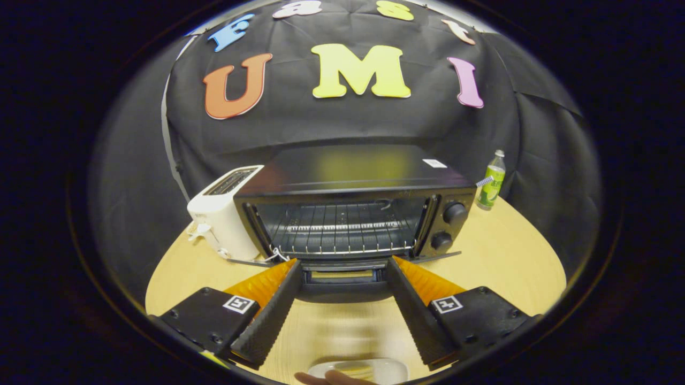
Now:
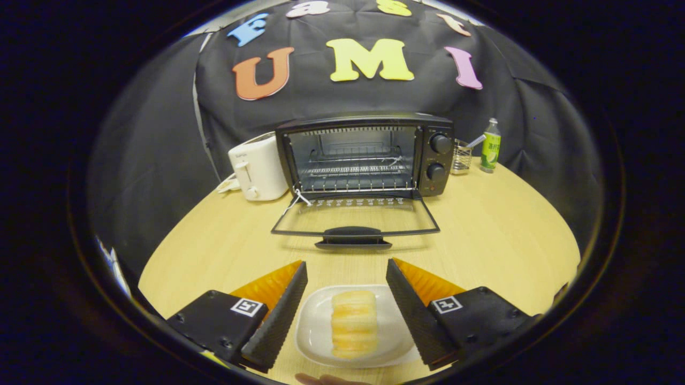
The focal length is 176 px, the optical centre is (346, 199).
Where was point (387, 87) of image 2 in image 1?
[379, 107]
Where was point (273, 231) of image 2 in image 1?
hidden
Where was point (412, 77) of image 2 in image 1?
[408, 94]
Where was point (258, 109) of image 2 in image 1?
[228, 131]
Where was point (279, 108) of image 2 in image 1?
[252, 131]
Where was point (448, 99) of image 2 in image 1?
[446, 121]
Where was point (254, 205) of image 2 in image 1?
[228, 263]
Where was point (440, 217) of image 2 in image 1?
hidden
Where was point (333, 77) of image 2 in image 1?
[316, 92]
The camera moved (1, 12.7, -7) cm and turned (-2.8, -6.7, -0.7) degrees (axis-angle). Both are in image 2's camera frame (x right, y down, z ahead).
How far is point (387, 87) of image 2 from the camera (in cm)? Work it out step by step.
Same point in image 1: (379, 107)
Lens distortion: too large to triangulate
Estimated depth ≈ 54.3 cm
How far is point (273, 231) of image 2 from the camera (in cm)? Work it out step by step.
Same point in image 1: hidden, so can't triangulate
Estimated depth ≈ 24.7 cm
